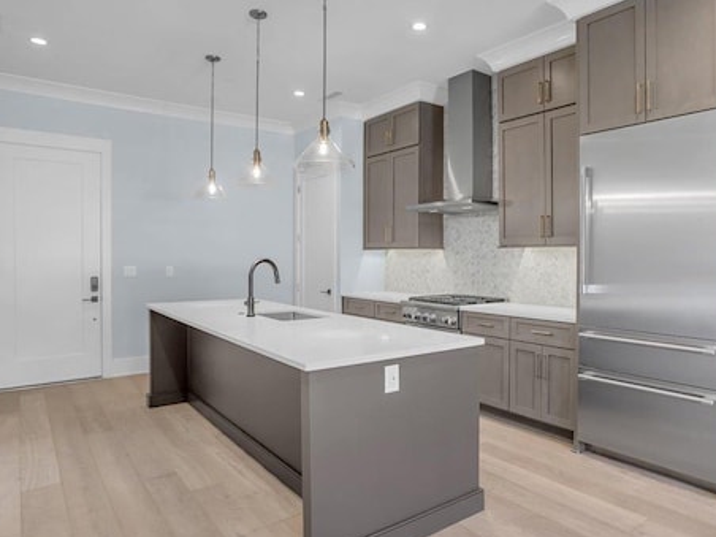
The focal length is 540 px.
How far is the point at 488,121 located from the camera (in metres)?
4.67

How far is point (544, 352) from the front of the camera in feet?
12.1

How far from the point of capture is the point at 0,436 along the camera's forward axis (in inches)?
159

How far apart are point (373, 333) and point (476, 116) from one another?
2.58 meters

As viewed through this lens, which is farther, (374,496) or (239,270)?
(239,270)

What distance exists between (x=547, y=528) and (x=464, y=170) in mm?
2921

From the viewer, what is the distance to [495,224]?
15.8 feet

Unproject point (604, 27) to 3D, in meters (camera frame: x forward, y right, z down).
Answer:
(3.12, 1.50, -1.46)

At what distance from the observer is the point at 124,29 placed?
3.93 meters

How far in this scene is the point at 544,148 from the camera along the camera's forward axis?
3919 mm

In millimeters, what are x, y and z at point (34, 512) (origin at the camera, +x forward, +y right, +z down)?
(2875, -1587, 1200)

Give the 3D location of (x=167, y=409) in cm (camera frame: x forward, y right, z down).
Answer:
(462, -154, 114)

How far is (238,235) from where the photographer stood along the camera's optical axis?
21.0ft

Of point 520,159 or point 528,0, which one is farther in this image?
point 520,159

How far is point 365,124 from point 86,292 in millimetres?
3306

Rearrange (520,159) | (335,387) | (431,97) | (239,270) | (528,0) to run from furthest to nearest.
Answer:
1. (239,270)
2. (431,97)
3. (520,159)
4. (528,0)
5. (335,387)

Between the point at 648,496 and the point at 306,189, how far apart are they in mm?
4789

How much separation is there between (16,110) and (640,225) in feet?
17.7

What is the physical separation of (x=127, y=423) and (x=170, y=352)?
0.68 m

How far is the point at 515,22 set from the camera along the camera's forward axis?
3619 mm

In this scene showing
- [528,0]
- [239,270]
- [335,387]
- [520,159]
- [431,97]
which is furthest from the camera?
[239,270]

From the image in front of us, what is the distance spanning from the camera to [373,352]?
2296 millimetres

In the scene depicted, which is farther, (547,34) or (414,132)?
(414,132)
